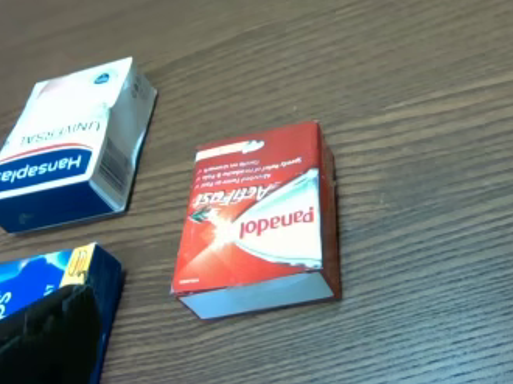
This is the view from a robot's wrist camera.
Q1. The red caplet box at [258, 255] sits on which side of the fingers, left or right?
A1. Left, that's it.

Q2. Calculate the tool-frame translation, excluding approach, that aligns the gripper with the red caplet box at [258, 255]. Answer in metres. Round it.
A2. You'd move 0.03 metres to the left and 0.07 metres down.

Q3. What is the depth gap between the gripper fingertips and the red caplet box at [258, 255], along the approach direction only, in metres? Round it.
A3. 0.10 metres more.

